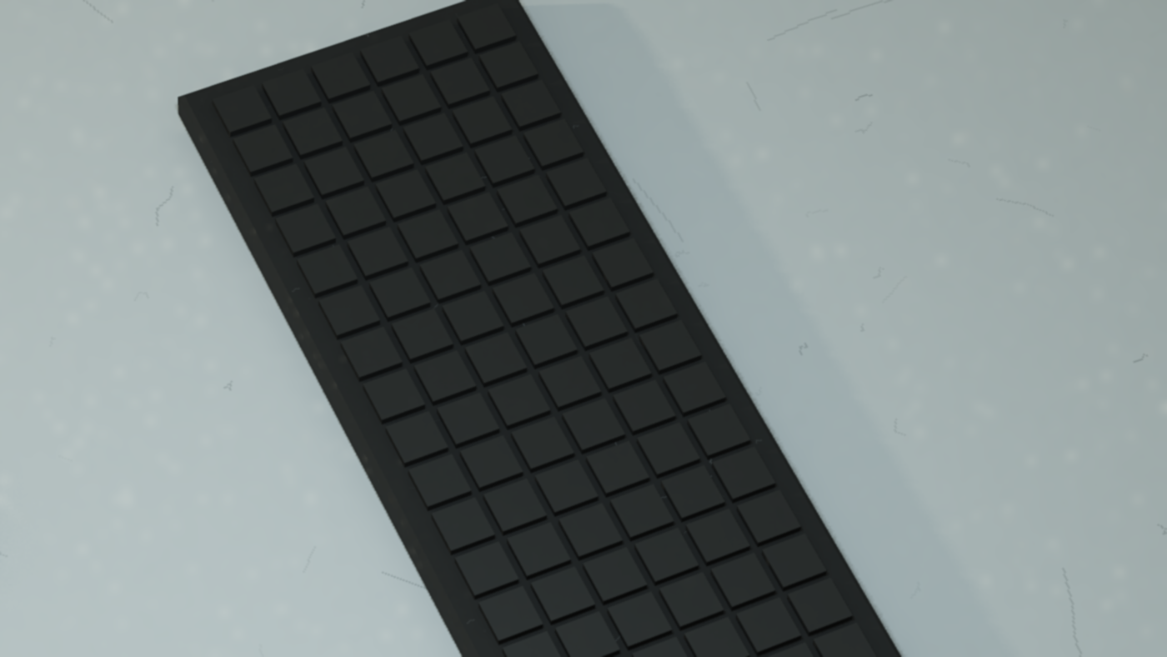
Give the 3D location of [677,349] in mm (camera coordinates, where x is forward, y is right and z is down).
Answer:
(1612, 32, 7)

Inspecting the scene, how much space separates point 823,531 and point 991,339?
110mm

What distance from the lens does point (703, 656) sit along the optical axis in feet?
5.06

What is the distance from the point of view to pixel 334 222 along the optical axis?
64.54 inches

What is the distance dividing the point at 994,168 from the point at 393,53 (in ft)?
0.72

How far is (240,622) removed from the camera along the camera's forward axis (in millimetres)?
1561

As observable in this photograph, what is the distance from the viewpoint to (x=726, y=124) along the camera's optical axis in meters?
1.69

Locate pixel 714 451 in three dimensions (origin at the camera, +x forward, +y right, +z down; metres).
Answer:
(1.588, 0.044, 0.041)

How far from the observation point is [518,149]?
1658 mm

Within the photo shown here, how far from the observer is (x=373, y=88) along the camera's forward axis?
1675 millimetres

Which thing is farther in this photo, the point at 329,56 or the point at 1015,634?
the point at 329,56

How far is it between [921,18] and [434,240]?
0.699ft

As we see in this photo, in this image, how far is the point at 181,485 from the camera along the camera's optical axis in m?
1.59

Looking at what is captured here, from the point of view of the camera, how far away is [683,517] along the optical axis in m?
1.57

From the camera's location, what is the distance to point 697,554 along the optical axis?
61.72 inches

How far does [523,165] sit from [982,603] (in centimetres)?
22.8

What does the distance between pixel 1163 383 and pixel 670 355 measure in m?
0.17

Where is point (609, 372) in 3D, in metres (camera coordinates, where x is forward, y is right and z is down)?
(1.605, 0.009, 0.015)

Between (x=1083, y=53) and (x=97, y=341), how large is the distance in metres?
0.38
